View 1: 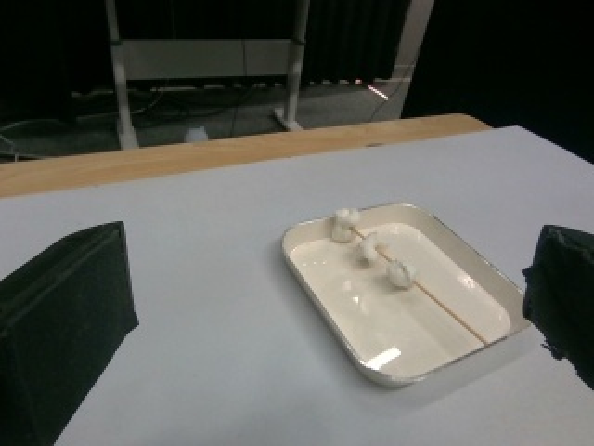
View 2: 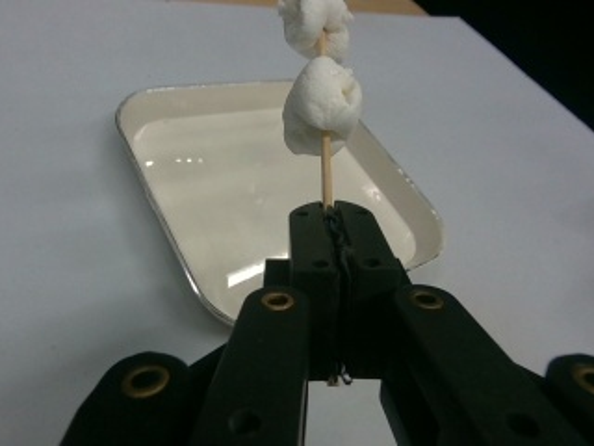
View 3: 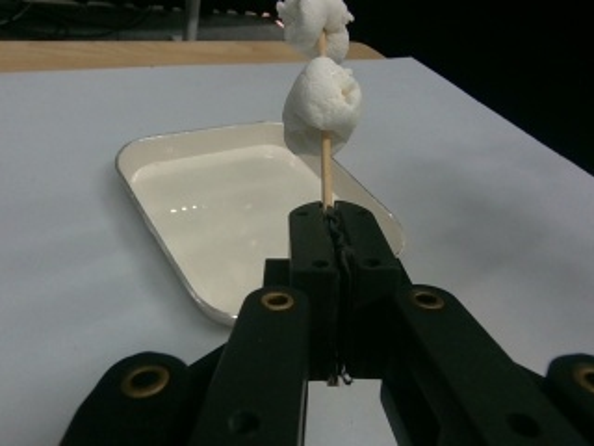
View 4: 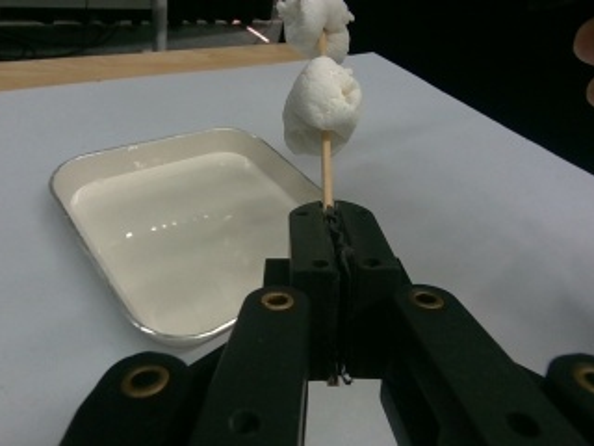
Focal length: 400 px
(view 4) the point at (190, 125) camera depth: 13 in
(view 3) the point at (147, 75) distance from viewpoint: 14 in
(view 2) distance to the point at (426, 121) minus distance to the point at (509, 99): -3 in
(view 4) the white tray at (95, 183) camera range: 10 in
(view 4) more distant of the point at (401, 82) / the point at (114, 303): the point at (401, 82)
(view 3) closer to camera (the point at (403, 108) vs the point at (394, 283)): the point at (394, 283)
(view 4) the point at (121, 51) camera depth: 71 in
